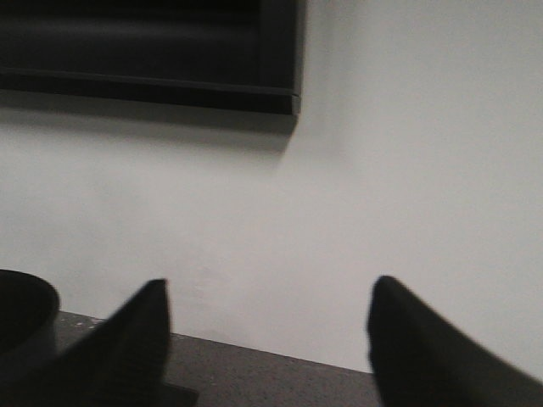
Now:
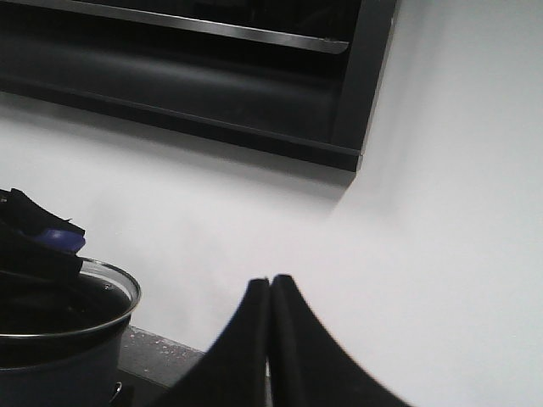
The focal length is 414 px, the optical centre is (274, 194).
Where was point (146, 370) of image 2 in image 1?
hidden
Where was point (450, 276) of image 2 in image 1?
[407, 213]
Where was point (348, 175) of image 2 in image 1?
[287, 120]
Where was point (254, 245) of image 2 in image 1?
[203, 212]
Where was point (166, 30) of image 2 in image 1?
out of view
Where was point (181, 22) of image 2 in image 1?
out of view
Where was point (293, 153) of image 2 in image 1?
[222, 102]
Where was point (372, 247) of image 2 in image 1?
[325, 194]
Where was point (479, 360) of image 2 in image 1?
[448, 294]
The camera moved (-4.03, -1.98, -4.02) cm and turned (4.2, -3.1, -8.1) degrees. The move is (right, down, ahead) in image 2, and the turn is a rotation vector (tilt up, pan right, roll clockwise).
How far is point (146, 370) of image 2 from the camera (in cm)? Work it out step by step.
Match in image 1: hidden, so can't triangulate
Depth by eye ≈ 53.2 cm
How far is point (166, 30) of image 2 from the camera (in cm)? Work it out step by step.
Match in image 1: out of view, so can't triangulate
Depth by eye ≈ 53.9 cm
